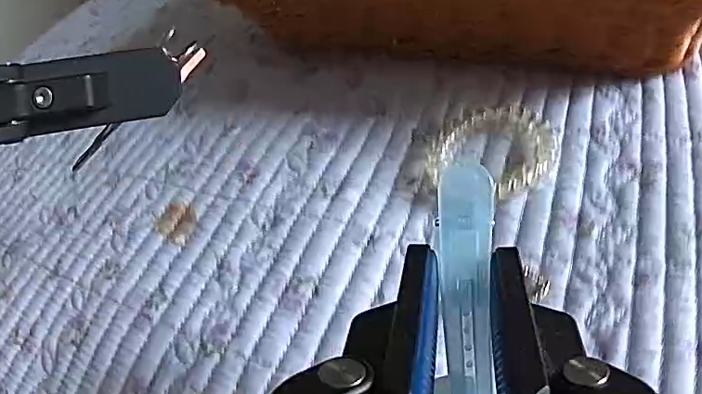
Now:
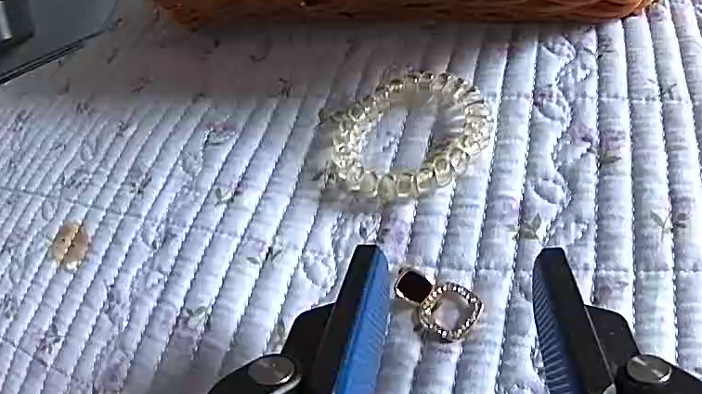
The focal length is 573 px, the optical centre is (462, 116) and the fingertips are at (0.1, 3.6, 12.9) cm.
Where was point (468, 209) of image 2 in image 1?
[538, 214]
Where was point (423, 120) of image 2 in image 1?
[501, 144]
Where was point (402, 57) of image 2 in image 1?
[482, 92]
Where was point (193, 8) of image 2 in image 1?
[295, 36]
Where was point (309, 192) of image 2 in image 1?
[404, 193]
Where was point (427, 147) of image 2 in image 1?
[505, 165]
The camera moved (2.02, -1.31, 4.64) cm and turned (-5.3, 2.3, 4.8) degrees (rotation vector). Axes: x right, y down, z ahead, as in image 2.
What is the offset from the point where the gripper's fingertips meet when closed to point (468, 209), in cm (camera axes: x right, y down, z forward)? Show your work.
Match in image 1: (538, 214)
Lens distortion: small
With the camera's turn undone = (538, 214) rotated by (5.3, -2.3, -4.8) degrees = (520, 154)
Shift in y = 154 - 209 = -55 px
Pixels from centre = 154 - 116 = 38 px
Depth = (focal length * move down - pixels from centre * move ahead) / shift = (573 * (-1.31) - 38 * 4.64) / (-55) = (-750.63 - 176.32) / (-55) = -926.95 / (-55) = 16.9 cm
Right of the camera = (x - centre x) * depth / focal length = (468 - 462) * 16.9 / 573 = 0.2 cm
Down from the camera = (y - centre y) * depth / focal length = (209 - 116) * 16.9 / 573 = 2.7 cm
Offset = (right, down, depth) - fingertips = (0.2, 2.7, 16.9) - (0.1, 3.6, 12.9) = (0.1, -0.9, 4.0) cm
Between the fingers? no
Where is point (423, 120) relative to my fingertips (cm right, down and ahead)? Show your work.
Match in image 1: (501, 144)
Lens distortion: small
With the camera's turn undone = (501, 144) rotated by (5.3, -2.3, -4.8) degrees = (478, 89)
Shift in x = 478 - 423 = 55 px
Pixels from centre = 478 - 462 = 16 px
Depth = (focal length * move right - pixels from centre * move ahead) / shift = (573 * 2.02 - 16 * 4.64) / 55 = (1157.46 - 74.24) / 55 = 1083.22 / 55 = 19.7 cm
Right of the camera = (x - centre x) * depth / focal length = (423 - 462) * 19.7 / 573 = -1.3 cm
Down from the camera = (y - centre y) * depth / focal length = (120 - 116) * 19.7 / 573 = 0.1 cm
Offset = (right, down, depth) - fingertips = (-1.3, 0.1, 19.7) - (0.1, 3.6, 12.9) = (-1.4, -3.5, 6.8) cm
Between the fingers? no
